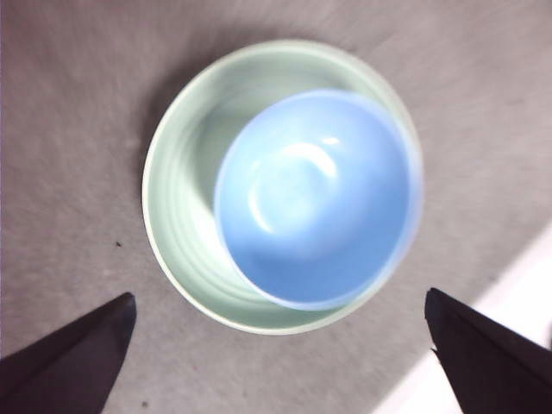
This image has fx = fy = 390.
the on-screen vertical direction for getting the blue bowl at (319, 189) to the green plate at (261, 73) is up
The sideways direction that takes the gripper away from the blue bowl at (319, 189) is left.
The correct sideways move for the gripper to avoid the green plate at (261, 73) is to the right.
